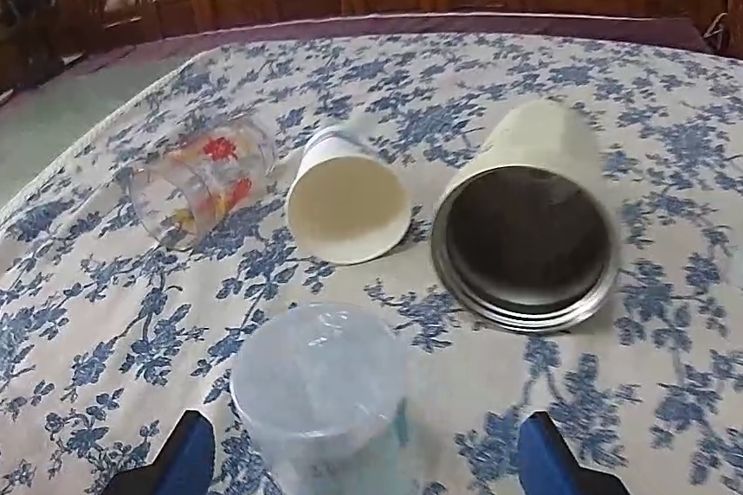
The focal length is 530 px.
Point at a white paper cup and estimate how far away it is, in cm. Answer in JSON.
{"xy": [347, 206], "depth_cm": 30.5}
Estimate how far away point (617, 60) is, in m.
0.54
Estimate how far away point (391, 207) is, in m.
0.31
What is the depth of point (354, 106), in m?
0.50
